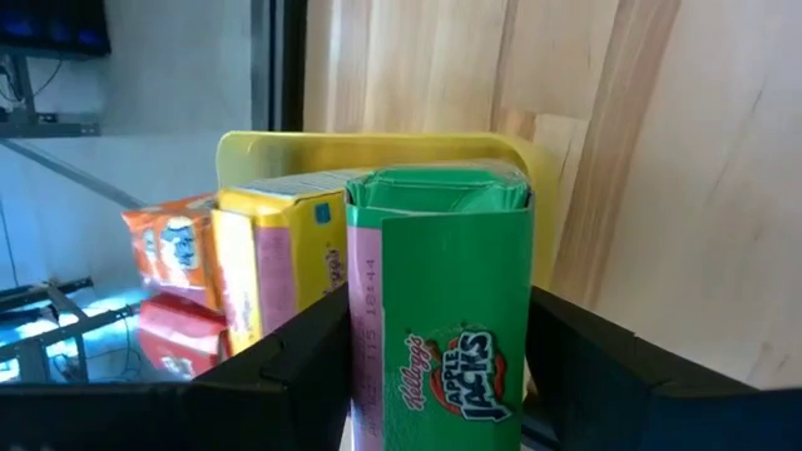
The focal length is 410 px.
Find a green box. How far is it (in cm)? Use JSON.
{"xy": [441, 312], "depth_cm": 7.5}
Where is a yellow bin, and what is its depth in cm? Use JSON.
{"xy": [375, 153], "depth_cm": 23.0}
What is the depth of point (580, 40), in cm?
18.2
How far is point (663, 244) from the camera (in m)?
0.182
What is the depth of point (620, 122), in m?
0.181
